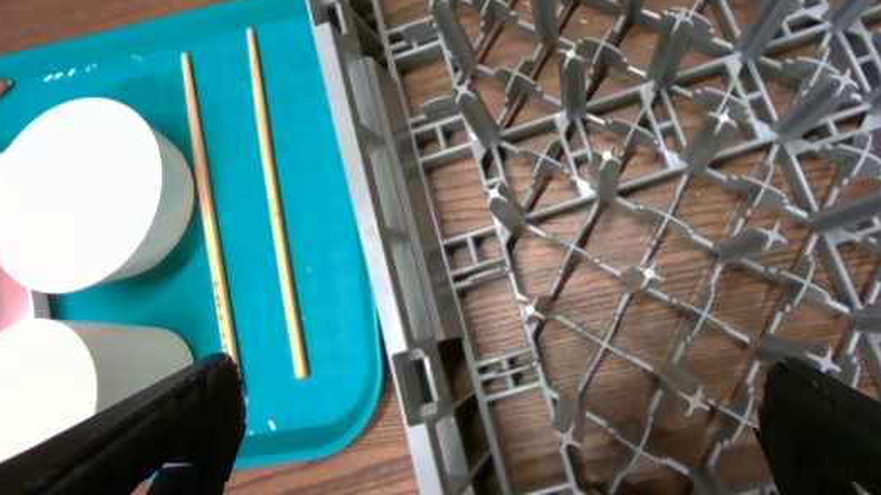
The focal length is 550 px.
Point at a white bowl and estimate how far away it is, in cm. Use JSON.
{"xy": [85, 192], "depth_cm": 32.7}
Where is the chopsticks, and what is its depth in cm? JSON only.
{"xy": [273, 192], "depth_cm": 35.4}
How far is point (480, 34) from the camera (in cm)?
34.2
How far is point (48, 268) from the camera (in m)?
0.32
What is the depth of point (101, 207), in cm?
32.2
